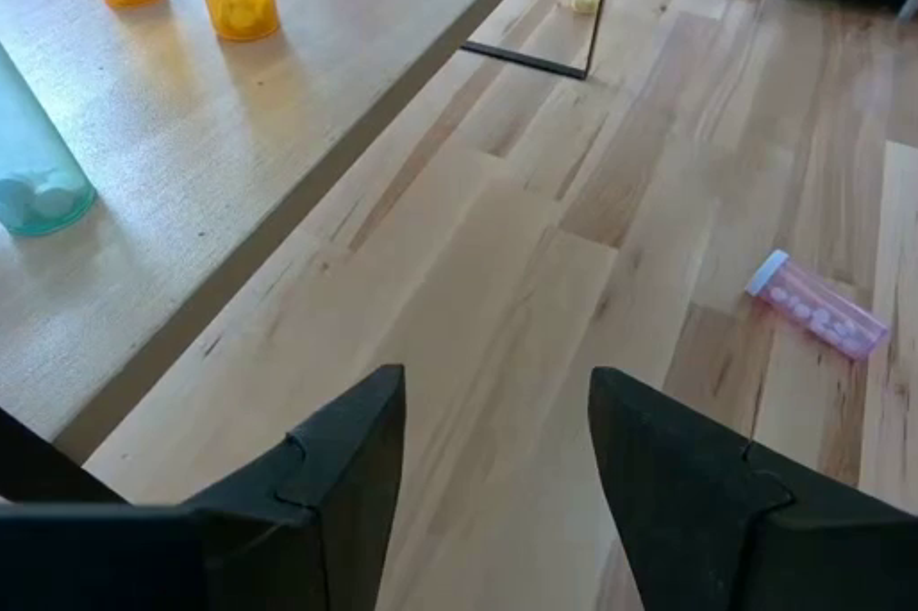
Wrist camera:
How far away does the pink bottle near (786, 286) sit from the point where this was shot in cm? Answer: 29
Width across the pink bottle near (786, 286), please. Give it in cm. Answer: 2
